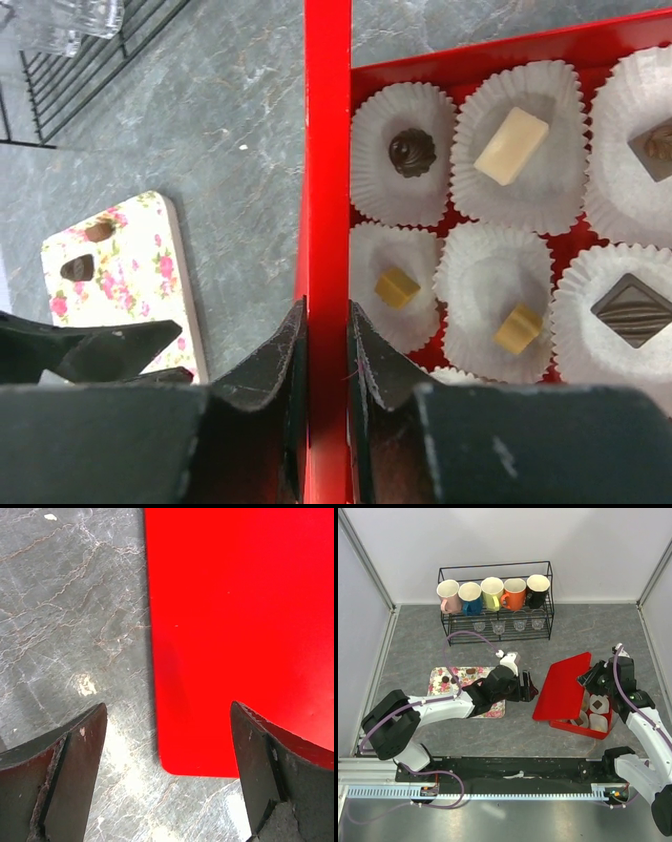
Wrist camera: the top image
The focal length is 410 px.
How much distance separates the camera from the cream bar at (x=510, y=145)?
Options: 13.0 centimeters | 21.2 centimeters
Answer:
21.2 centimeters
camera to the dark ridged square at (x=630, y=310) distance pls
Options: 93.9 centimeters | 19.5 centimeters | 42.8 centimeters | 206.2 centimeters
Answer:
19.5 centimeters
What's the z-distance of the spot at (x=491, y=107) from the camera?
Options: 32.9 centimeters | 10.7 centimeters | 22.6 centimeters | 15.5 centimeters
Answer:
22.6 centimeters
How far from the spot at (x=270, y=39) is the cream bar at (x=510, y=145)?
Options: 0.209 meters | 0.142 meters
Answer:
0.209 meters
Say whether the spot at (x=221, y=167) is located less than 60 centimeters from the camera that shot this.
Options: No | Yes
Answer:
Yes
